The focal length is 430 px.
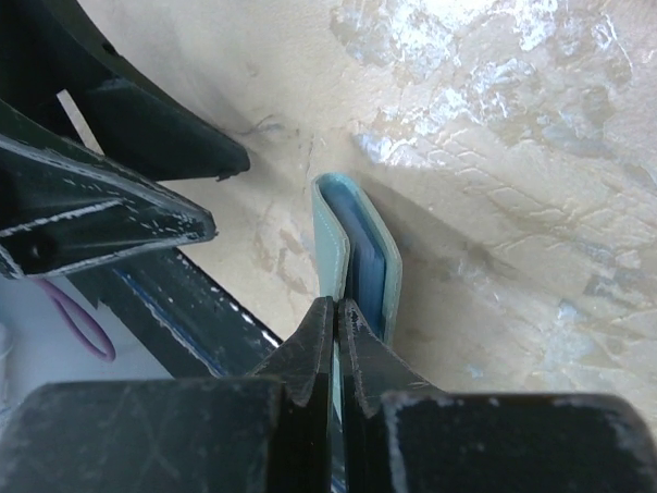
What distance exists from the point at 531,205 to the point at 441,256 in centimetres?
4.6

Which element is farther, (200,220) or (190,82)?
(190,82)

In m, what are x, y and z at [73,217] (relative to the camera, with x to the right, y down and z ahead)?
(-0.103, -0.012, 0.174)

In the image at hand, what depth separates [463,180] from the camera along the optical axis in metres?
0.182

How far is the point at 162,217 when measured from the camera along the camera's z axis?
6.88 inches

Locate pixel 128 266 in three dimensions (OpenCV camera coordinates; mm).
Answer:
(-167, 17, 362)

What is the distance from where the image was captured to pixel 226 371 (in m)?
0.316

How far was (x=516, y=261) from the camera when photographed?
0.583 feet

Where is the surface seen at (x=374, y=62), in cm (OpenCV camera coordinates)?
(2.1, -8.3, 19.3)

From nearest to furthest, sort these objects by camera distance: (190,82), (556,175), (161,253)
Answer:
(556,175) < (190,82) < (161,253)

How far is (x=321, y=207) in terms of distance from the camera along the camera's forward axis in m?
0.170

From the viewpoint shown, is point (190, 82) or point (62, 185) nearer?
point (62, 185)

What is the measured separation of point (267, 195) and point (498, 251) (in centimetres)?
13.4

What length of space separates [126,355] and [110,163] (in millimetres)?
289

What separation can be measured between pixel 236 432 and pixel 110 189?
0.526ft

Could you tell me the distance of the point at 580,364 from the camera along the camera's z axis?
0.564ft

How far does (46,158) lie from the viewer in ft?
0.516

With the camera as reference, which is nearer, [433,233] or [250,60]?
[433,233]

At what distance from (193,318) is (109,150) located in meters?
0.145

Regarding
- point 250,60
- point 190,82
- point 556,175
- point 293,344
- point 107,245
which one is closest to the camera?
point 293,344

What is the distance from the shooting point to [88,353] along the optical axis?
0.451 metres

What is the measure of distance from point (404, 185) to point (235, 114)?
0.114 metres

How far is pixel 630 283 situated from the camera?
0.154 m
